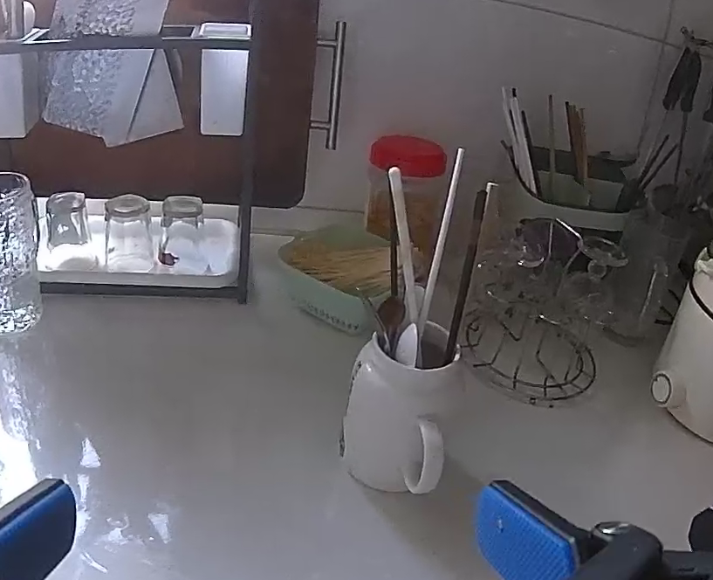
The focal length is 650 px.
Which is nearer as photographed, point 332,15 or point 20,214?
point 20,214

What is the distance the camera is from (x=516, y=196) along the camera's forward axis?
0.788 m

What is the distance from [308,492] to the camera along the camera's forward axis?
522mm

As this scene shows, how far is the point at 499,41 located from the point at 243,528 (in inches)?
25.05

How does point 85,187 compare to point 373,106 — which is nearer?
point 85,187

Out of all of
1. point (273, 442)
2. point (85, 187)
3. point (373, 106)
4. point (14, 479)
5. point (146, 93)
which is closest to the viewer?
point (14, 479)

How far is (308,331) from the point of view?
0.713m

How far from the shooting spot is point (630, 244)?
744 mm

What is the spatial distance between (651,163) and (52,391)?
2.534 feet

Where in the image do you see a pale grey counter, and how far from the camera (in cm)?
[192, 416], 57.5 cm

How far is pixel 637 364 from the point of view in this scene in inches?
29.84

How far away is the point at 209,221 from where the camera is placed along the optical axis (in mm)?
861

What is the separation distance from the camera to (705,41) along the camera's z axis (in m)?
0.732

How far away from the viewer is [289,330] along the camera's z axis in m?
0.708

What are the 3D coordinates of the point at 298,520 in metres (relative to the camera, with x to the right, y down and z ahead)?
(-0.044, 0.182, 0.497)

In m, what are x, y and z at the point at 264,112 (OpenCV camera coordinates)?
(-0.102, -0.206, 0.735)

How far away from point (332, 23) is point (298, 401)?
1.454ft

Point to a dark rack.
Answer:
(248, 173)

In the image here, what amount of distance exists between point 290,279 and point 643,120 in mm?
547
